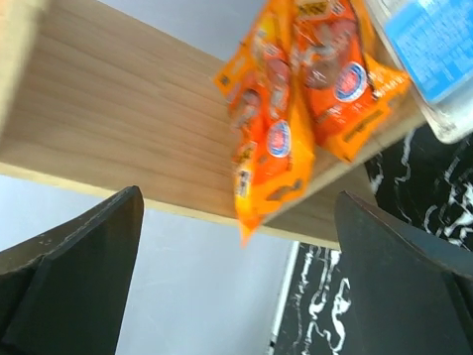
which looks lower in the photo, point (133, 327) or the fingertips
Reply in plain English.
Point (133, 327) is lower in the photo.

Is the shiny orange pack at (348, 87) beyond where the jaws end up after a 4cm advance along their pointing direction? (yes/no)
yes

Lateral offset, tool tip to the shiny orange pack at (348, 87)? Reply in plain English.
Lining my fingers up with the shiny orange pack at (348, 87) takes a sideways move of 7.1cm right.

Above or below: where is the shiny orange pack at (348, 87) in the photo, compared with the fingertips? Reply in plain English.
In the photo, the shiny orange pack at (348, 87) is above the fingertips.

